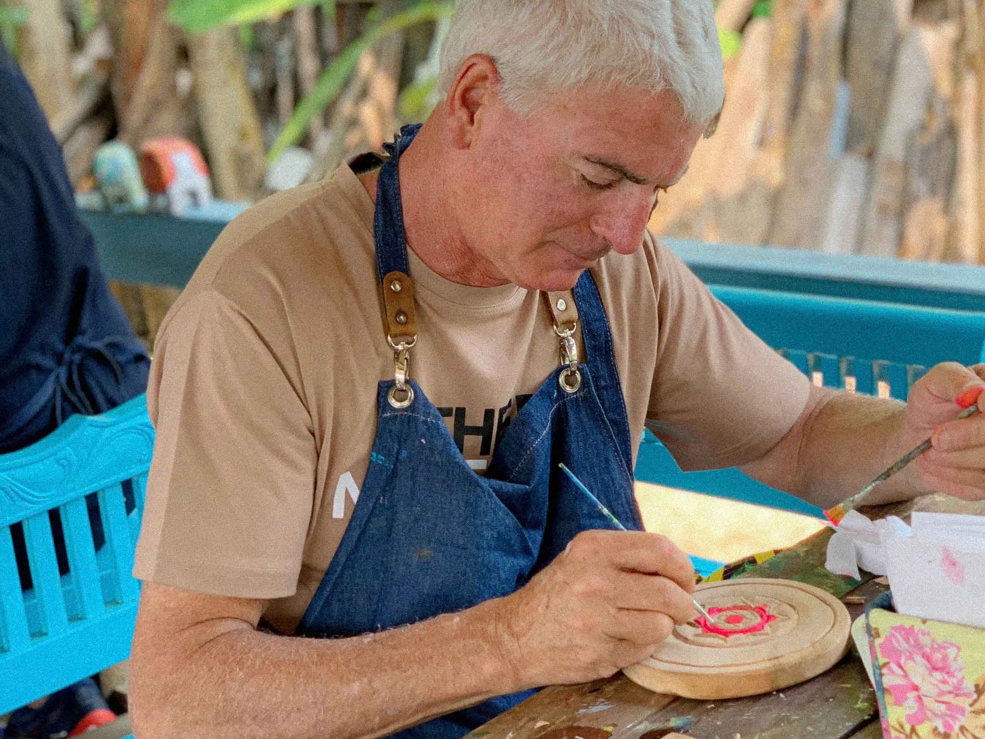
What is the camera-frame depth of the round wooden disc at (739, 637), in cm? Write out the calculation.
Edges: (626, 668), (849, 637)
True size across the line of sight ≈ 20.0 cm
Size in the image = sqrt((849 - 626)^2 + (668 - 637)^2) = 225 px
Focal length ≈ 1430 px
Depth = focal length * true size / size in the image = 1430 * 20.0 / 225 = 127.1 cm
